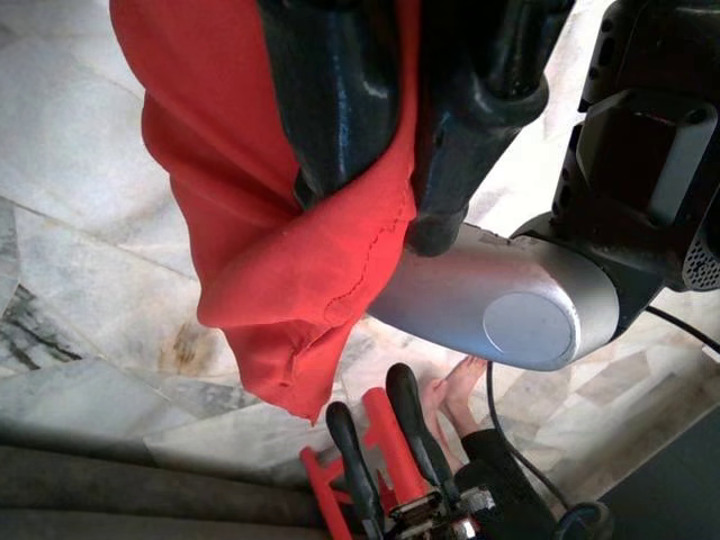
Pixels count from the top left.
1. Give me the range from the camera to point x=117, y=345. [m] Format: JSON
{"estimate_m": 0.953}
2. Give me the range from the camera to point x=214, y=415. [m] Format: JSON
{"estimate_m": 1.149}
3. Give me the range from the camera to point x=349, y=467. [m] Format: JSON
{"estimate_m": 0.284}
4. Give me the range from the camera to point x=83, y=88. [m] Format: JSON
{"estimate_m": 0.707}
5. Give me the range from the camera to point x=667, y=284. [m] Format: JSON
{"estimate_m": 0.209}
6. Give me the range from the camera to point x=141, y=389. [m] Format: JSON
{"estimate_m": 1.032}
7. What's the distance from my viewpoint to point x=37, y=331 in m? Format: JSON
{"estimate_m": 0.879}
